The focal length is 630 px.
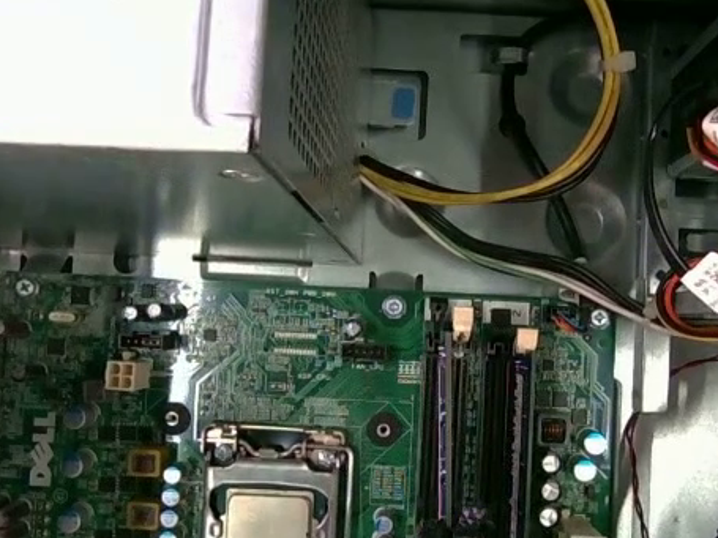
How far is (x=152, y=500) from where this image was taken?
8.57 inches

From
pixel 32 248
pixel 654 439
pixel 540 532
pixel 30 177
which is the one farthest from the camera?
pixel 32 248

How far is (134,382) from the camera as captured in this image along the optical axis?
21.7cm

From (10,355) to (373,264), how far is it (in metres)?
0.135

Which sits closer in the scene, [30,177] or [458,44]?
[30,177]

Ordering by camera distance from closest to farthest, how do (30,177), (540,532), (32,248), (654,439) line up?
(30,177) → (540,532) → (654,439) → (32,248)

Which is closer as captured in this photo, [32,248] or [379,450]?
[379,450]

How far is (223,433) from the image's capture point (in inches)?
8.65

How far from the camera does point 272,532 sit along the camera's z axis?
21.3 cm

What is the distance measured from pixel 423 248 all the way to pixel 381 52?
0.077 metres

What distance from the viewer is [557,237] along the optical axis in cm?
22.9

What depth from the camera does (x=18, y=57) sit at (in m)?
0.089

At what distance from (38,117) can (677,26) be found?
0.224 meters

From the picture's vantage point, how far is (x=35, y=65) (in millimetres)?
89

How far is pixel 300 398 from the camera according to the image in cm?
22.3

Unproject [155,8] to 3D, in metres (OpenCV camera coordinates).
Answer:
(-0.027, -0.035, 0.087)

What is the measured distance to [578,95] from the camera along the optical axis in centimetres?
23.4

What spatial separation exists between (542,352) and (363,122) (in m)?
0.102

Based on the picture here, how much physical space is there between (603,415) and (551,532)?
44 millimetres

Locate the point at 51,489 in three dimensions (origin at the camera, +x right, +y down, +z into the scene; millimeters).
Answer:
(-110, 79, 228)

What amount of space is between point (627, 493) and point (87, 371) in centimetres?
20.0

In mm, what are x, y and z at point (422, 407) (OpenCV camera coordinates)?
(22, 48, 214)
